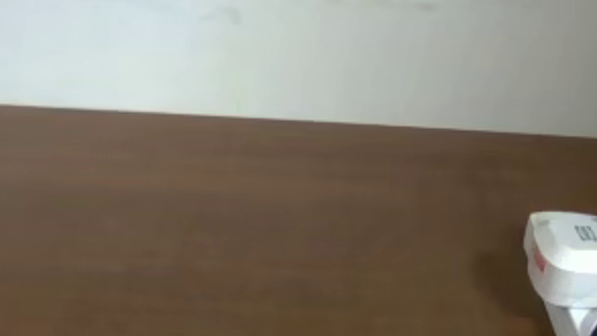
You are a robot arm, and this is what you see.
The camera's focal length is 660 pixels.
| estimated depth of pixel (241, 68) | 61.4 cm. |
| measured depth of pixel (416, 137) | 60.9 cm. |
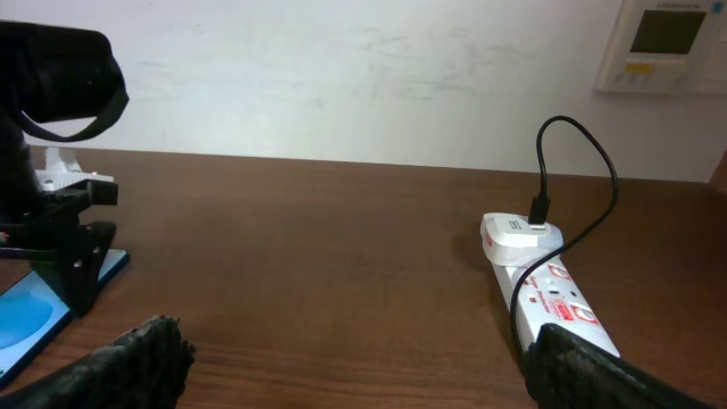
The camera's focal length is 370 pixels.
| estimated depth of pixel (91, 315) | 31.6 cm. |
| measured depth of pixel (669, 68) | 52.6 cm. |
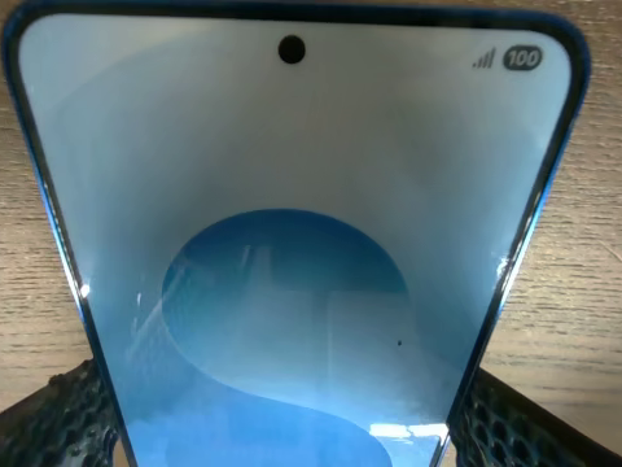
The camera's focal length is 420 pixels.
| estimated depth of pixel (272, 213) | 6.6 cm. |
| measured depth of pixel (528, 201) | 6.3 cm. |
